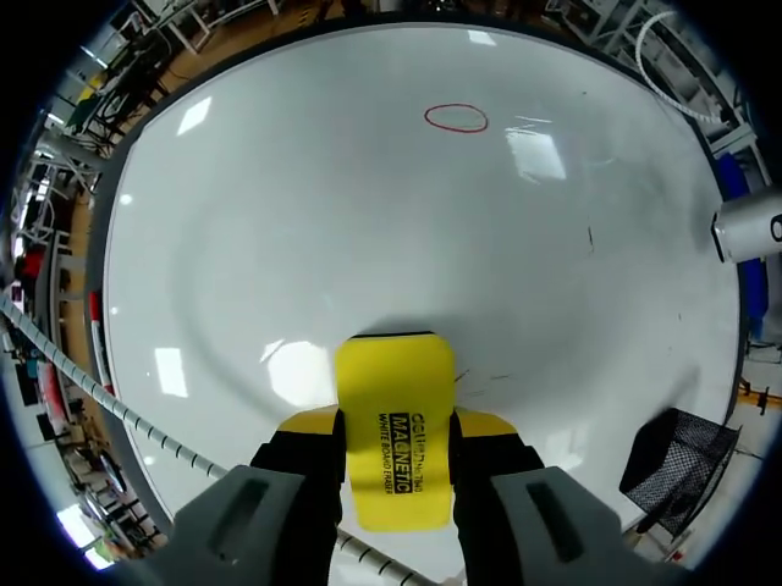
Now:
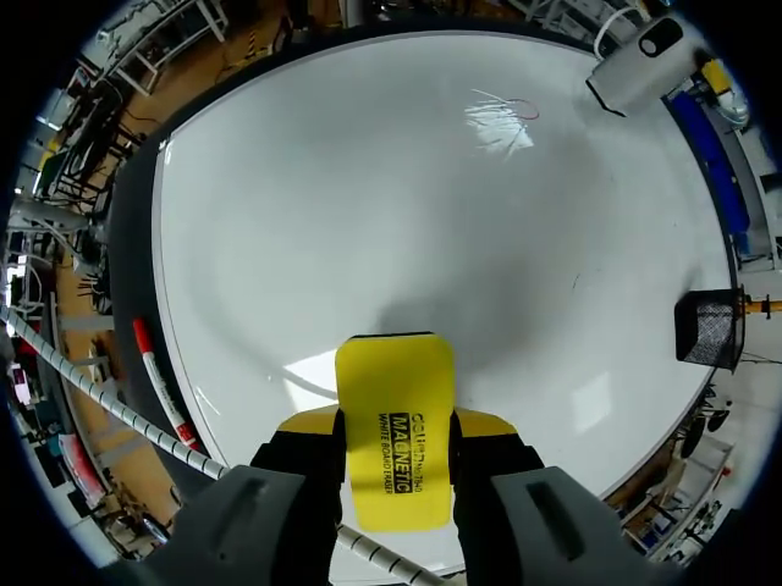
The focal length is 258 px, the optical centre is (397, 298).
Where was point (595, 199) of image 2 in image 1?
[542, 265]
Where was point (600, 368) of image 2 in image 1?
hidden
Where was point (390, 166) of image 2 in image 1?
[248, 197]
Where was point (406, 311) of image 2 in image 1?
[225, 360]
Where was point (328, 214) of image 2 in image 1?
[192, 244]
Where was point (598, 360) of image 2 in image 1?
hidden
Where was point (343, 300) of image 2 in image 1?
[187, 332]
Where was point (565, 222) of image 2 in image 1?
[459, 298]
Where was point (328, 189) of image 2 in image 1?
[198, 218]
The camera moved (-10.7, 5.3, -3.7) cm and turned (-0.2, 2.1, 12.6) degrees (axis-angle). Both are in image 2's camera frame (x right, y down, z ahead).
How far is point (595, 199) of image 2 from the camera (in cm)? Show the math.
In image 1: (542, 265)
Lens distortion: too large to triangulate
Depth ≈ 16.8 cm
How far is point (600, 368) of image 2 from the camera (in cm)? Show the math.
In image 1: hidden, so can't triangulate
Depth ≈ 16.3 cm
